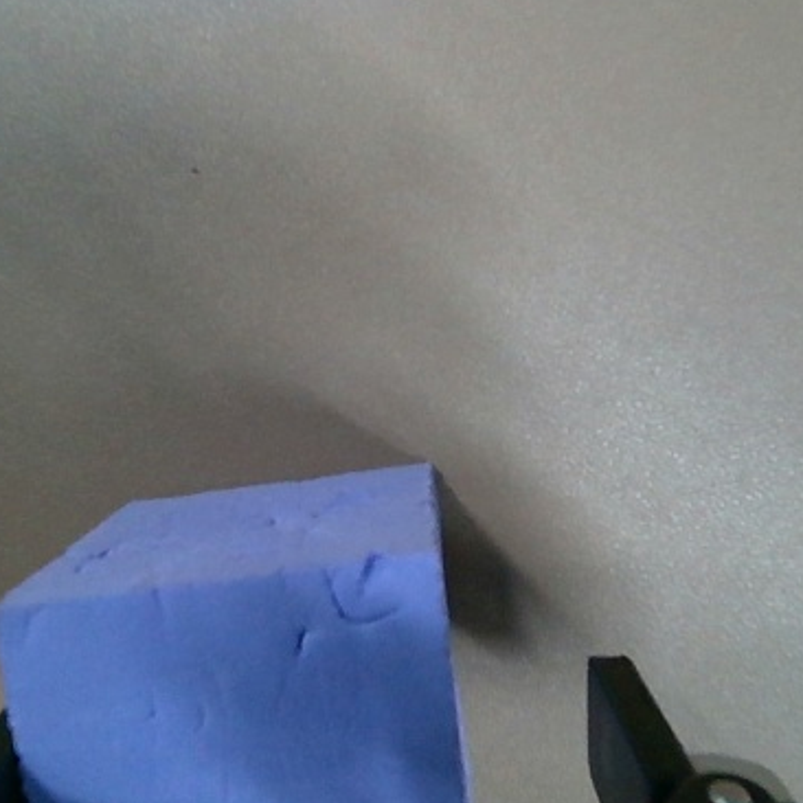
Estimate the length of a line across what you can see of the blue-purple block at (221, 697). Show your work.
Physical size ≈ 6.0 cm
Opposite edges: (11, 719), (451, 673)
Size in pixels = √((451 − 11)² + (719 − 673)²) = 442 px
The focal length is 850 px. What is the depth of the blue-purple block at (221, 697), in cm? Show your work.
Distance = focal length × physical size / size in pixels = 850 × 6.0 / 442 = 11.5 cm
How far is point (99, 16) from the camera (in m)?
0.162
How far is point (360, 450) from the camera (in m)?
0.169
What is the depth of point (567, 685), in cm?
17.3
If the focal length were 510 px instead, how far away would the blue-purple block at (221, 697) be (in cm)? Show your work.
Distance = focal length × physical size / size in pixels = 510 × 6.0 / 442 = 6.9 cm
